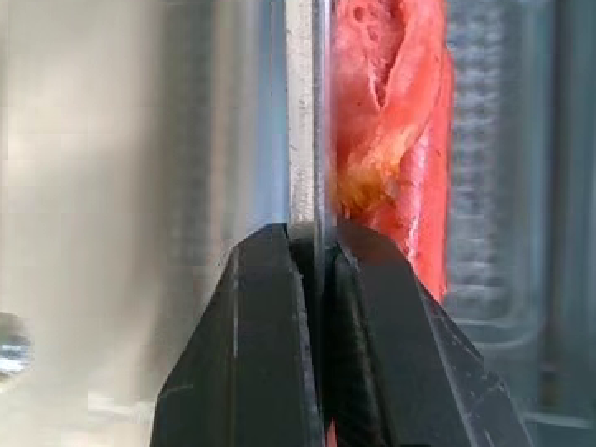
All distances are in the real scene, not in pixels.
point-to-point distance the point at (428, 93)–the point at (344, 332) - 4 cm
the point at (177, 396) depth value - 6 cm
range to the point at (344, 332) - 7 cm
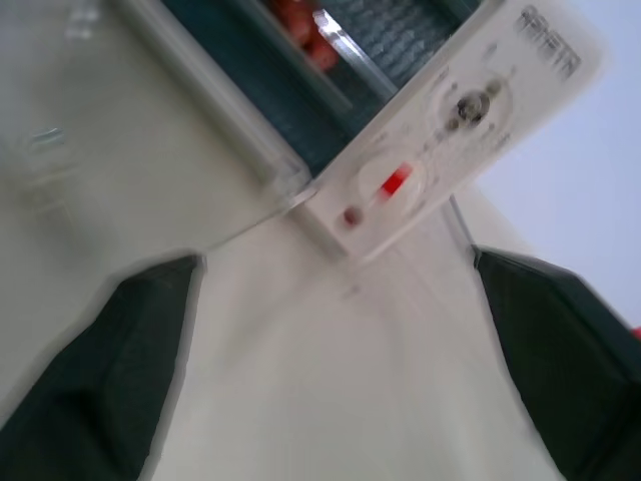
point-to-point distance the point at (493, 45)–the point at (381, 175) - 9 cm
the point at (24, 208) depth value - 19 cm
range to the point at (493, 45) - 21 cm
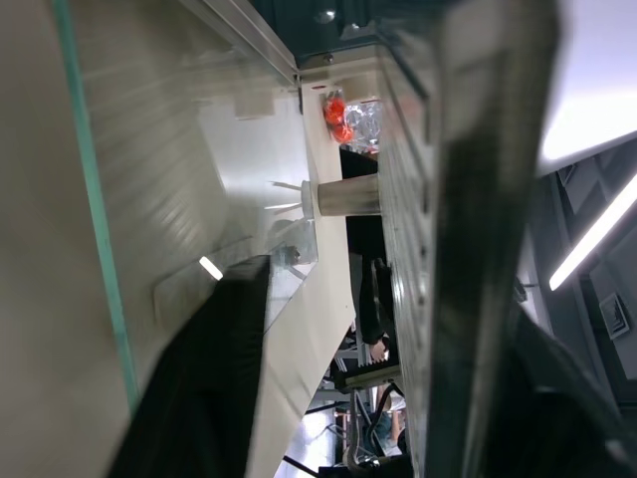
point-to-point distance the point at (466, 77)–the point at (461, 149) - 1 cm
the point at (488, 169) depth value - 6 cm
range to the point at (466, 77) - 6 cm
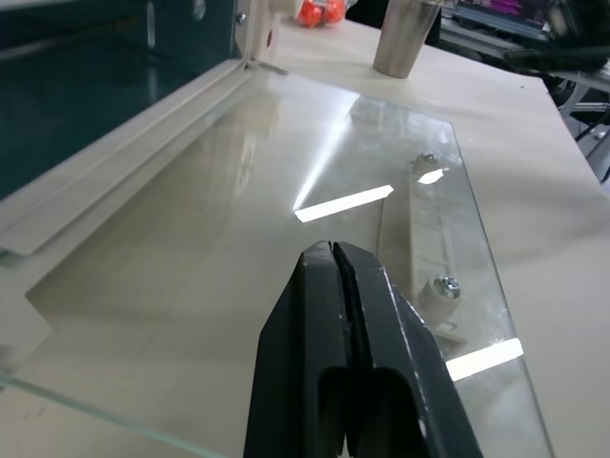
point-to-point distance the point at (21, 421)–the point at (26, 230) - 6 cm
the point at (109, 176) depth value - 15 cm
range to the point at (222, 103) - 25 cm
